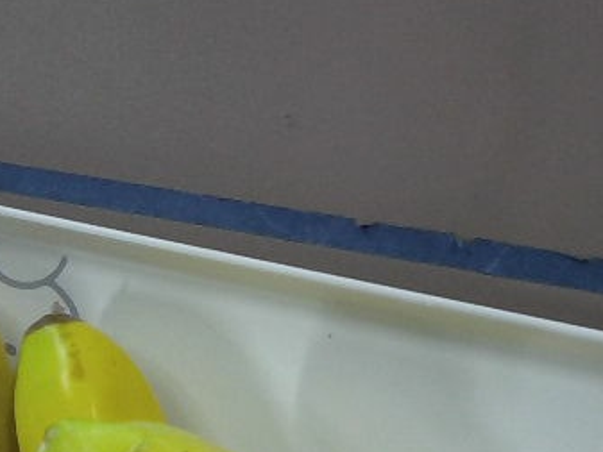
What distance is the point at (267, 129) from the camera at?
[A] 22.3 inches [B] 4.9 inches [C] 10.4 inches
[C] 10.4 inches
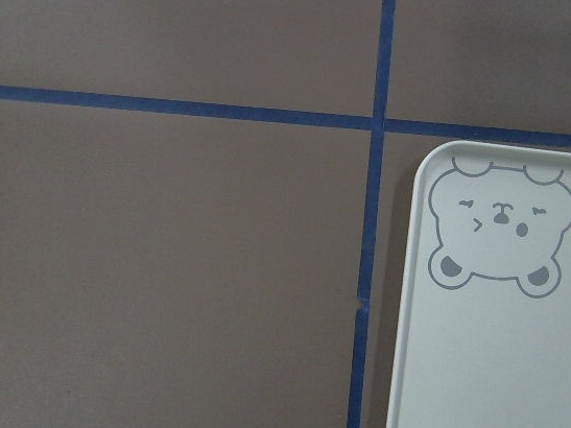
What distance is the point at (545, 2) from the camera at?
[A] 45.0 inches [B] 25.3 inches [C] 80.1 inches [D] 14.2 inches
[D] 14.2 inches
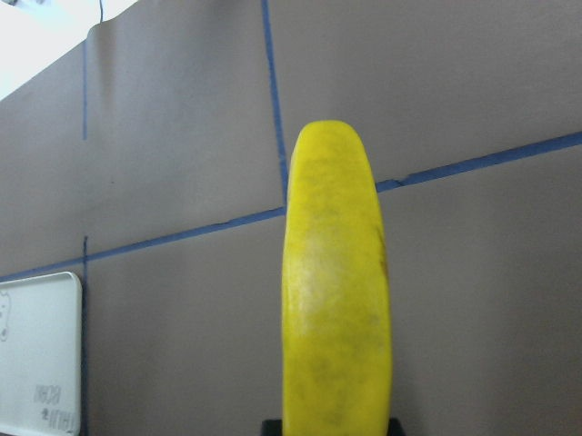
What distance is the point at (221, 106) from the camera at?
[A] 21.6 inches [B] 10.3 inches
[A] 21.6 inches
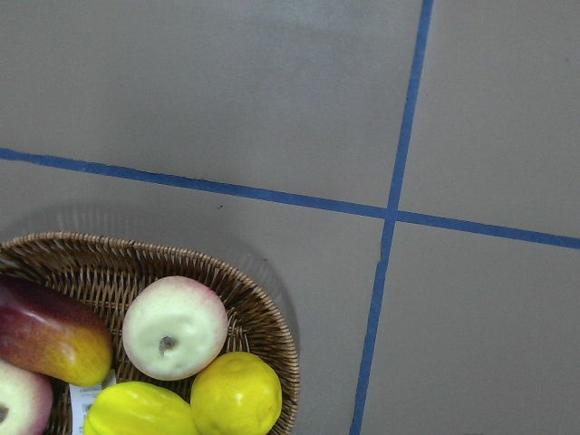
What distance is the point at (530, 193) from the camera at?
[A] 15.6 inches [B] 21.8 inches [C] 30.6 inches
[A] 15.6 inches
